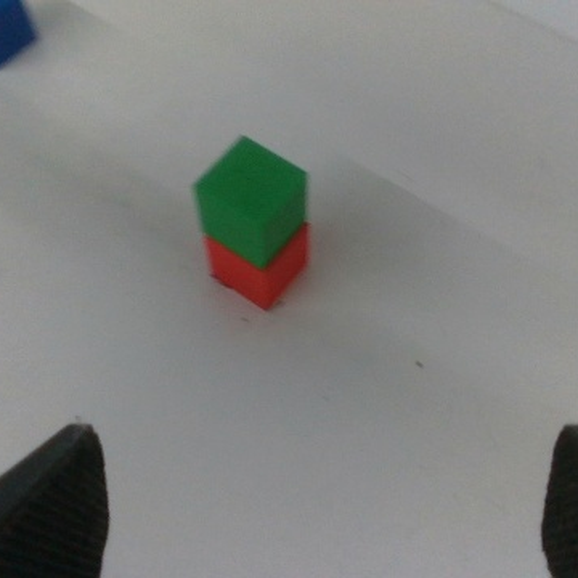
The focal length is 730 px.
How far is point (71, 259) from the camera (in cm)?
52.4
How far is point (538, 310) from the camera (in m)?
0.508
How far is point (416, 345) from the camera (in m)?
0.493
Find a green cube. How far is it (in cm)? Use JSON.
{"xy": [251, 190], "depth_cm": 42.8}
